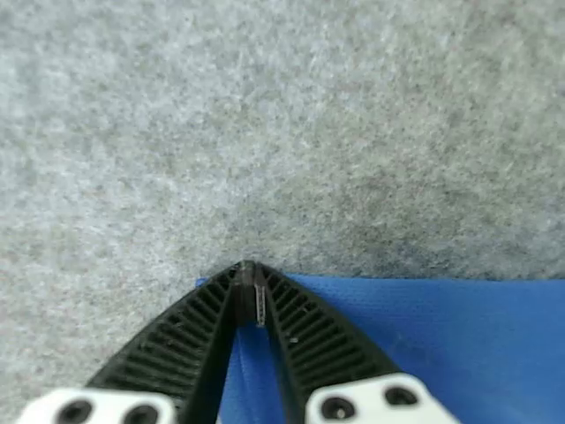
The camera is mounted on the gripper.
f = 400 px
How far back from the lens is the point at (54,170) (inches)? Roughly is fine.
4

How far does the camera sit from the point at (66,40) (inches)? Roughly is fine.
4

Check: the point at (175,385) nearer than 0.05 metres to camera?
no

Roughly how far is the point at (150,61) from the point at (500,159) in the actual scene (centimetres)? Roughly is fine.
10

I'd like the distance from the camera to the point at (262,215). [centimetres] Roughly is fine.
12

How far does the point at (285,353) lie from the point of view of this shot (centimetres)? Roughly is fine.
9

